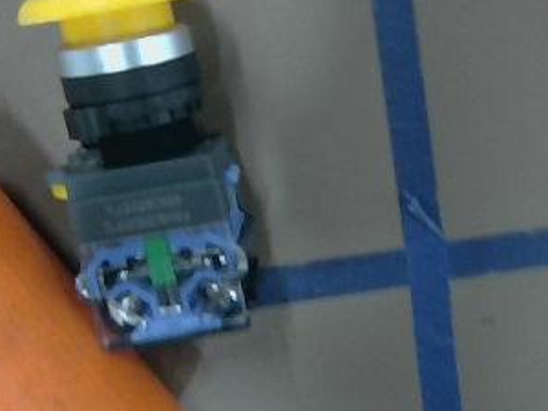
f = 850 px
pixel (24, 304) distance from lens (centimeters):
19
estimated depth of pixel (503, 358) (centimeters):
22
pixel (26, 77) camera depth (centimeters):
21
